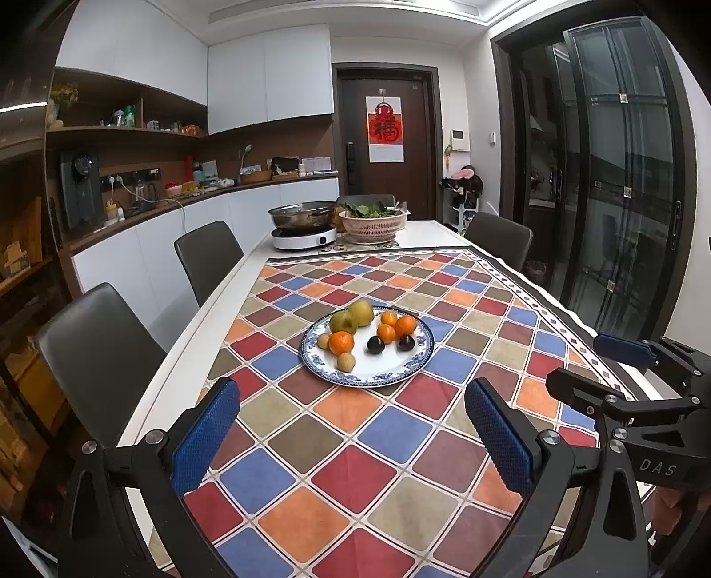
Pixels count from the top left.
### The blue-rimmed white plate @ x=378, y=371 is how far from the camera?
about 15 in

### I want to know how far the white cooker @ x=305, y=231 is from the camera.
about 38 in

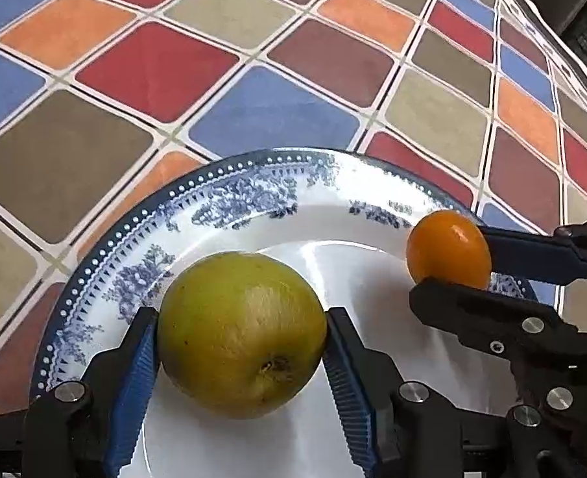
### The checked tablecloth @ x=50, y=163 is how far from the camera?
about 6 in

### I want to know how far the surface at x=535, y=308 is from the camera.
about 4 in

